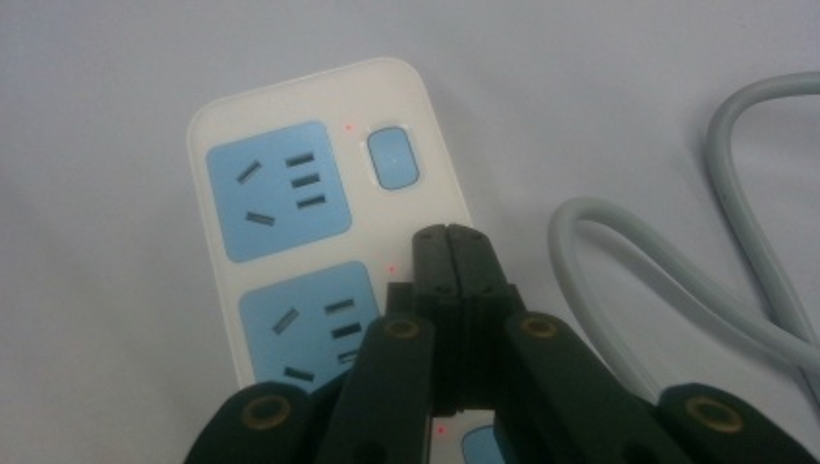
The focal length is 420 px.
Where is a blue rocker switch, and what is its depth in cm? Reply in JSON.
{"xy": [393, 155], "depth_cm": 11.8}
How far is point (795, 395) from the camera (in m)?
0.137
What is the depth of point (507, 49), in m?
0.157
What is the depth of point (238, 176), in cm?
11.5
